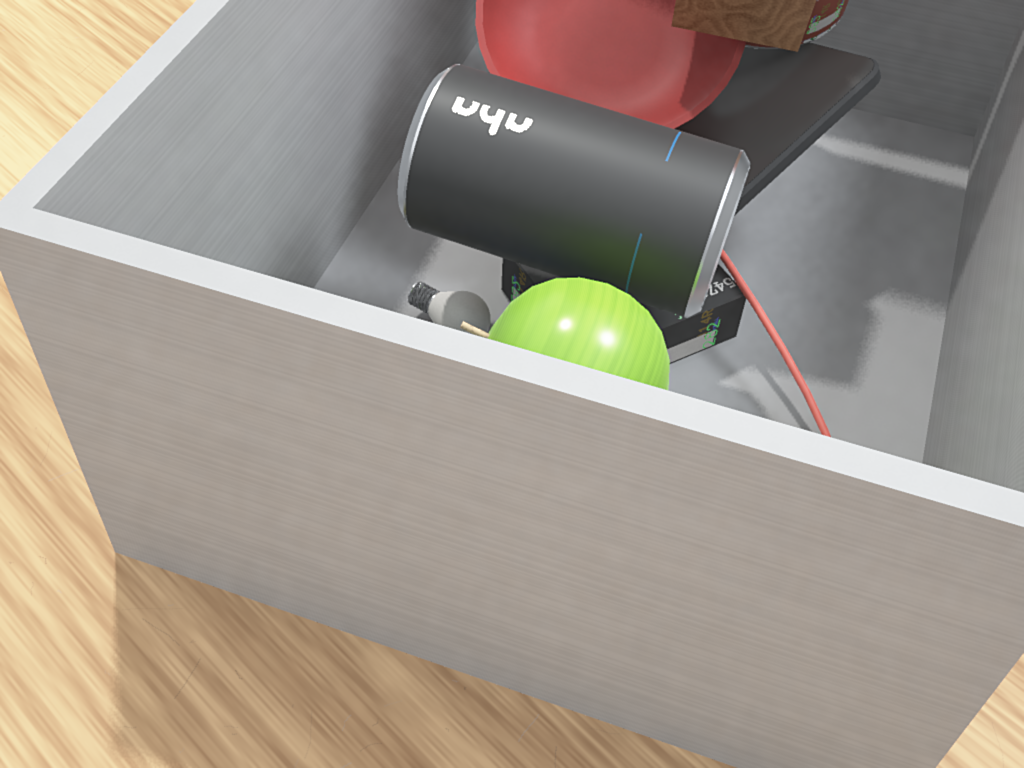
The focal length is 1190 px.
- What is the direct line distance between the can near [570, 187] and the bulb near [451, 307] in centimeters? Digits only.
= 10.7
- What's the distance from my viewpoint to the can near [570, 187] in centimeters? Digits only.
= 42.5
- Is the bulb near [451, 307] more than 30cm from where the picture was taken?
= yes
- Is the surface at [660, 320] less than 20cm out from the lens?
= no
- Which sits further from the lens, the surface at [596, 330] or the surface at [282, 216]?
= surface at [282, 216]
